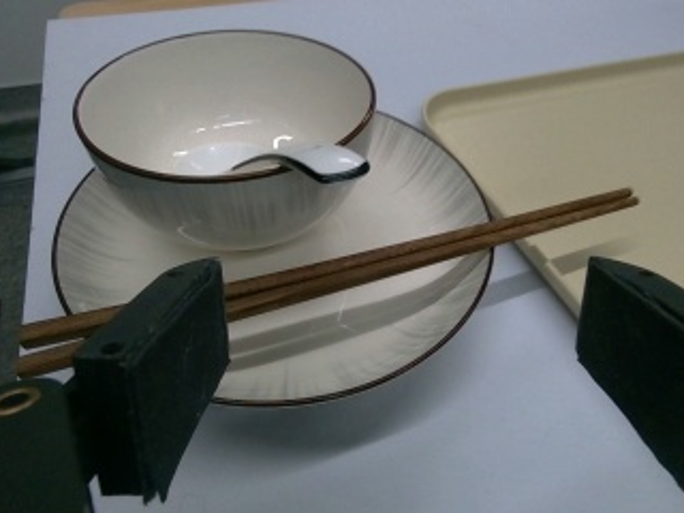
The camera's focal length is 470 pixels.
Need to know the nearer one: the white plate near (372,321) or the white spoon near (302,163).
Closer: the white spoon

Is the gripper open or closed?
Open

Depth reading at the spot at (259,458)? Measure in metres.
I'd say 0.163 m.

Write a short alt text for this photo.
A gripper's dark jaws frame a table setting with dishes, eating utensils and a tray.

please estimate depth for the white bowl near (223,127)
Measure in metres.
Somewhere near 0.229 m.

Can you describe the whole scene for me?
A white bowl with a dark rim sits on a matching plate on a white table, with a spoon resting in the bowl. A pair of brown wooden chopsticks lies across the plate, reaching over a beige tray on the right. The dark jaws of a gripper show at the lower left and right.

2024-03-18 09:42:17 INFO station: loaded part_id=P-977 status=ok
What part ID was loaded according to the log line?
The part ID loaded was P-977.

